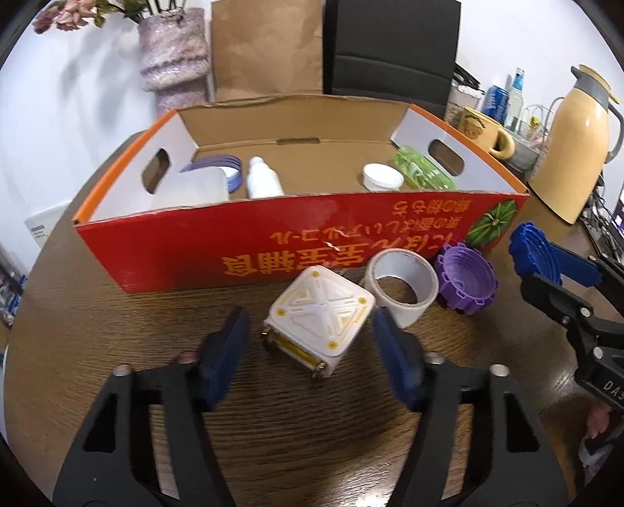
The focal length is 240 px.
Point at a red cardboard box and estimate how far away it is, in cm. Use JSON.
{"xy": [187, 242], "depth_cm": 10.9}
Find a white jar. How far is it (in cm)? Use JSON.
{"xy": [382, 178], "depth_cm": 21.9}
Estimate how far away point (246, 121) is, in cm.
26.9
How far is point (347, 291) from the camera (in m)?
0.11
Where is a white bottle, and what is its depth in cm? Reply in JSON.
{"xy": [263, 178], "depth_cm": 18.9}
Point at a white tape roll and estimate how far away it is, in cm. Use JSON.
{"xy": [402, 287], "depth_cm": 15.5}
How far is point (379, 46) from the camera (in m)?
0.29
